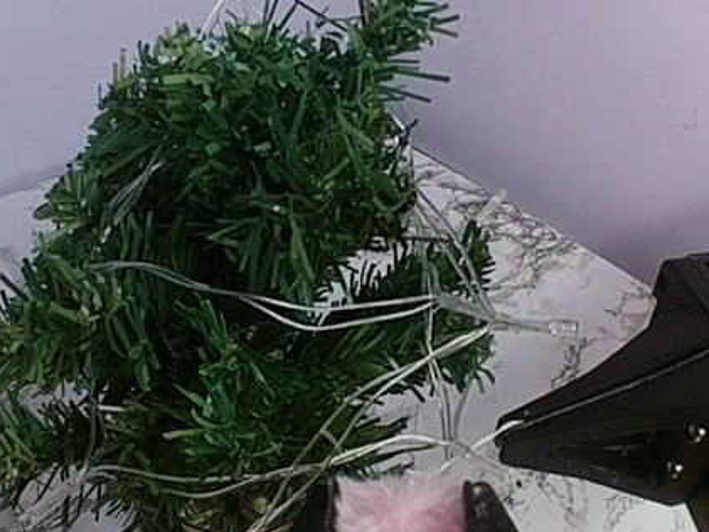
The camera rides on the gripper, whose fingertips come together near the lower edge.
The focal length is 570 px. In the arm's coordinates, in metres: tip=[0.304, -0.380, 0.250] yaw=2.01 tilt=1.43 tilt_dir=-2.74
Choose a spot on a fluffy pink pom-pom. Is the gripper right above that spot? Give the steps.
Fluffy pink pom-pom: pixel (399, 529)
Where the gripper would land: (403, 509)
Offset right in the picture ≈ -0.004 m
Offset up in the picture ≈ -0.010 m
Picture right, in the arm's axes = (cos(yaw), sin(yaw)) = (cos(2.01), sin(2.01)) = (-0.425, 0.905)
Picture up, in the arm's axes = (-sin(yaw), cos(yaw)) = (-0.905, -0.425)
Move = offset right × picture right + offset up × picture up = -0.004 × (-0.425, 0.905) + (-0.010) × (-0.905, -0.425) = (0.011, 0.001) m
Target = tip + move = (0.304, -0.380) + (0.011, 0.001) = (0.315, -0.379) m
Length of the move = √(0.011² + 0.001²) = 0.011 m
Lined up (within 0.02 m)? 0.011 < 0.02, so yes
